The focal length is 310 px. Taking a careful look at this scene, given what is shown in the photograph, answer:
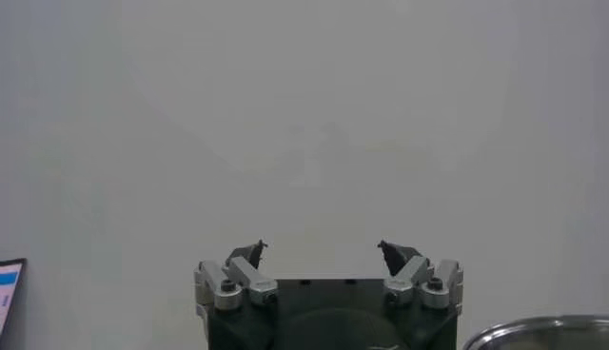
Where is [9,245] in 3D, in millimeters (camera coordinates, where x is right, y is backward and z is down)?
(-559, -584, 131)

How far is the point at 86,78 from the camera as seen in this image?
1.861 ft

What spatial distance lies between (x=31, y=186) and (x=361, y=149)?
0.62 metres

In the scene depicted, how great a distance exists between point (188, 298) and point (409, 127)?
522 millimetres

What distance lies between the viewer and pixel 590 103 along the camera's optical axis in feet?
1.94

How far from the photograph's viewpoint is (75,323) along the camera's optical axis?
59.6cm

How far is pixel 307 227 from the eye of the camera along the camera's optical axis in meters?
0.58

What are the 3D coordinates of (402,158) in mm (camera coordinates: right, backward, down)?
(179, -579, -33)

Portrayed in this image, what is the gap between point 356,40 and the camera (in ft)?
1.86

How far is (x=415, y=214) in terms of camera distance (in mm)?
582

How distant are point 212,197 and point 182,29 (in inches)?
12.18

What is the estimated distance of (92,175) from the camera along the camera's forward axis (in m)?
0.58

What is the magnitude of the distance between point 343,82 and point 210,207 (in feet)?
1.10

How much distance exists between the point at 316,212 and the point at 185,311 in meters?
0.31

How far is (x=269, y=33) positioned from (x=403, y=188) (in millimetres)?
374

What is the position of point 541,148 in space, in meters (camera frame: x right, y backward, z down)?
(0.451, -0.593, -0.053)

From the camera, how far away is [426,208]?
58.3 cm

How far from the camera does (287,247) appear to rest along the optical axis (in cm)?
58.3
